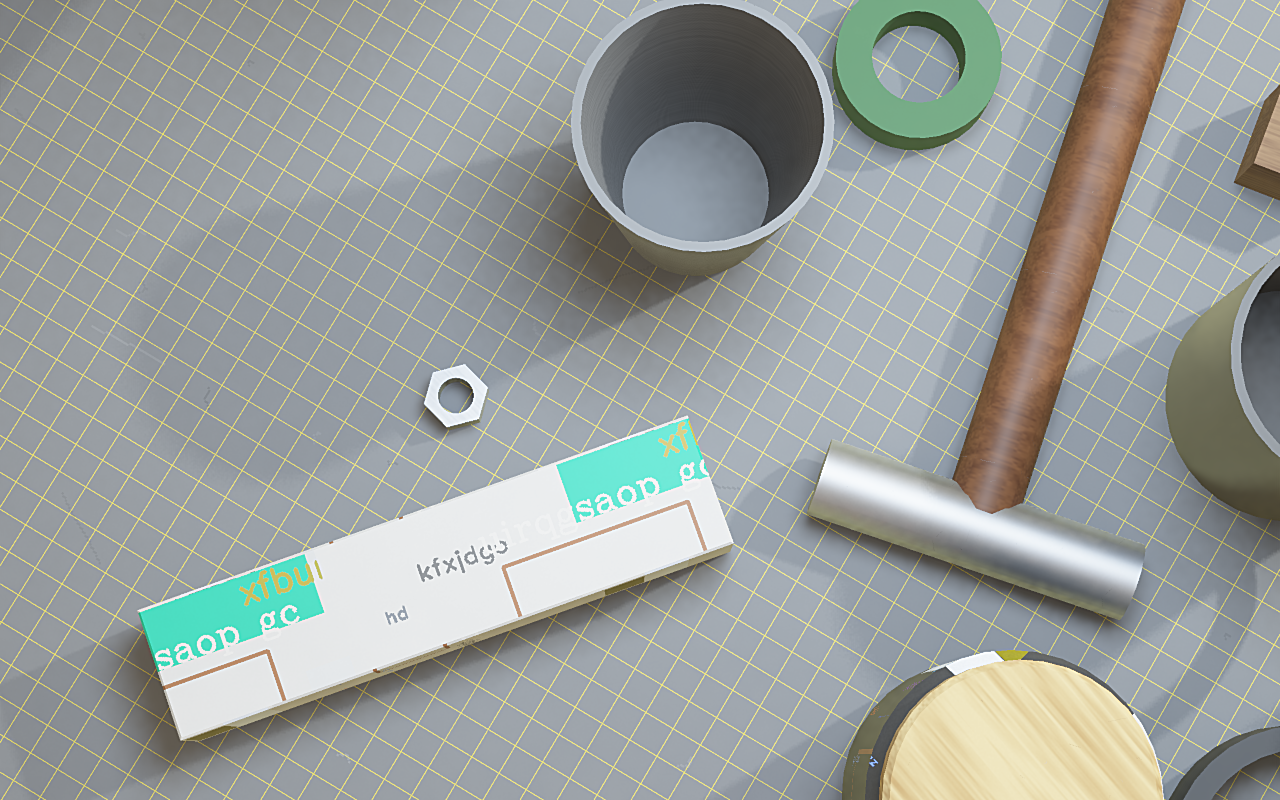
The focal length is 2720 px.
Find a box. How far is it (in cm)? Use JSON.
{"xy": [435, 580], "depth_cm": 88.6}
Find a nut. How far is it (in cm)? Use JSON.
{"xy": [449, 378], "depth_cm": 92.3}
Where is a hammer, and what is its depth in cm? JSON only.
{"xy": [1030, 363], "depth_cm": 90.8}
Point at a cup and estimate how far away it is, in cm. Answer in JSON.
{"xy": [701, 130], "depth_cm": 94.1}
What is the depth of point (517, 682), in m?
0.92
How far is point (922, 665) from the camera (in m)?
0.92
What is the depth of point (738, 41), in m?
0.86
